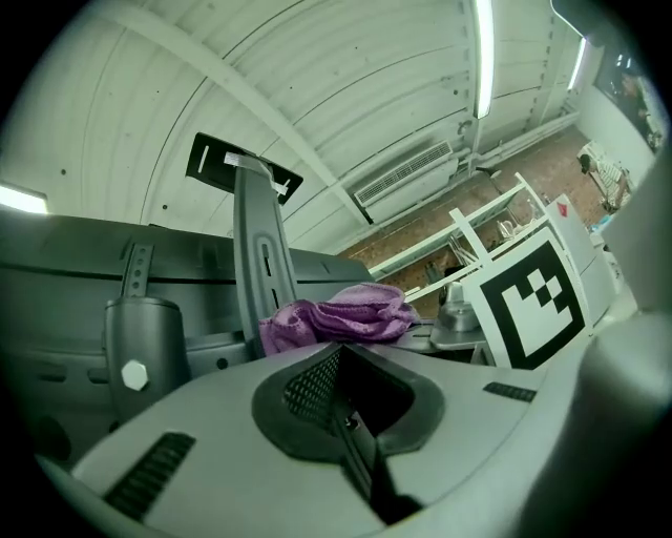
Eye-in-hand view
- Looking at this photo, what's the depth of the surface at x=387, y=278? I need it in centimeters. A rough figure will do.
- approx. 221 cm
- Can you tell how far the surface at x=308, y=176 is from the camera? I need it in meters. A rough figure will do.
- approx. 1.50 m
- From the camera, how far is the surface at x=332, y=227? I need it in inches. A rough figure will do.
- approx. 97 in
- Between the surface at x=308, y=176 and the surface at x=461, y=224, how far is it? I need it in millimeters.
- approx. 1619 mm
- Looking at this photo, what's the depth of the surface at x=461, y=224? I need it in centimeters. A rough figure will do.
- approx. 130 cm
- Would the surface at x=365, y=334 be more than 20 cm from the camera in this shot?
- nope
